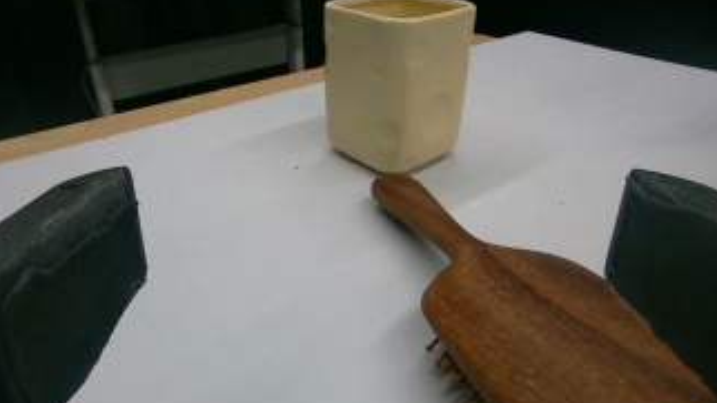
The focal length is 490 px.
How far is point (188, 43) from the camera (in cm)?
168.8
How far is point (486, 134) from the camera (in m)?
0.416
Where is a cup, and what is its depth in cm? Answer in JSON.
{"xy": [397, 76], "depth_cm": 30.5}
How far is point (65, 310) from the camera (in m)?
0.068
